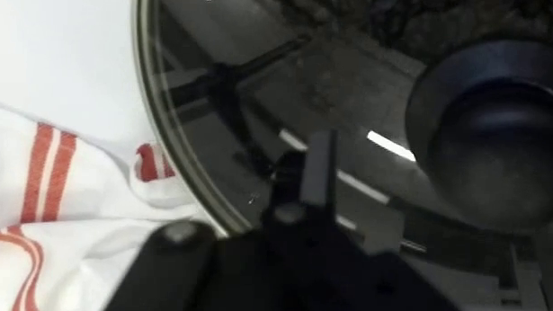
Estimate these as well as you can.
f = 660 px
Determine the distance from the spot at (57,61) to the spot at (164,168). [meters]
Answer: 0.084
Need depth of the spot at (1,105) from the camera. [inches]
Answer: 15.9
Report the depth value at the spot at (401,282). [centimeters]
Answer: 9.6
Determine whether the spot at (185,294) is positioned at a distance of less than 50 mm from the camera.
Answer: No
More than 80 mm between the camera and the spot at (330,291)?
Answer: Yes
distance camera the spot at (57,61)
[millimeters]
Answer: 377
